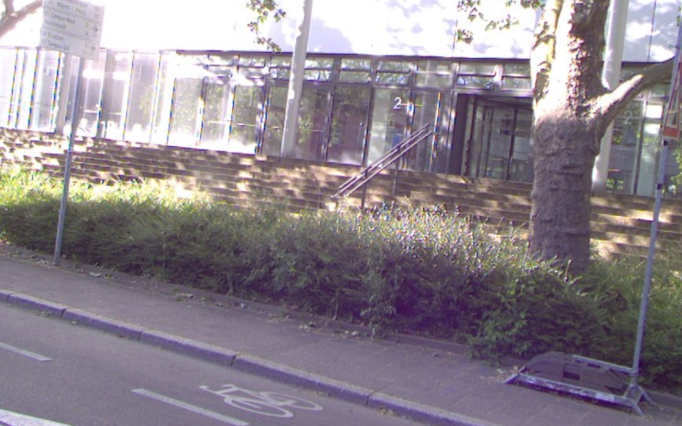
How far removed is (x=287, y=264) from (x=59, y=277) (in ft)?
10.2

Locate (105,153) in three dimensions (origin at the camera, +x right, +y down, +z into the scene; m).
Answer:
(-6.39, -1.57, 22.22)

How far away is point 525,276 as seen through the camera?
8.37 metres

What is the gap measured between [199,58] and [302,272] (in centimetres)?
2002

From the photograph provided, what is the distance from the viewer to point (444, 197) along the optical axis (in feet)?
55.8

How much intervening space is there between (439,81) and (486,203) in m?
12.1

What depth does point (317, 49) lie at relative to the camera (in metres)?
24.6

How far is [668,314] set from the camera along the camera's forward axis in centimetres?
813

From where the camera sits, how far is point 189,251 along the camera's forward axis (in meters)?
10.5

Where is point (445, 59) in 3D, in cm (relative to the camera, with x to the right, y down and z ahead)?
(285, -406, 2283)

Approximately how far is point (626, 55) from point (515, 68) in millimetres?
6703

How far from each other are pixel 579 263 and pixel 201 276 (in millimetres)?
4551

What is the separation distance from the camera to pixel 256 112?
31.2m

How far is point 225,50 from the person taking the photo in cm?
2624

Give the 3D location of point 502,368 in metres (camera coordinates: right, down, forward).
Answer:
(1.56, 1.45, 8.17)

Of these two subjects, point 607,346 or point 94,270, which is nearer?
point 607,346

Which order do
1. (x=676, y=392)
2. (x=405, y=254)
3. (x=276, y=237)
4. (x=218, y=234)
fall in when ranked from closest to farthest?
(x=676, y=392) → (x=405, y=254) → (x=276, y=237) → (x=218, y=234)

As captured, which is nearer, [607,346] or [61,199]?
[607,346]

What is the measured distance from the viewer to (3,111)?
32.9m

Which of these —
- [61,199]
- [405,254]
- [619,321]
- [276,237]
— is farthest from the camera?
[61,199]

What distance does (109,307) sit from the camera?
9011mm

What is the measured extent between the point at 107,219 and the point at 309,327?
3.99 meters

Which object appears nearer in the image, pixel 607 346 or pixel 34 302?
pixel 607 346
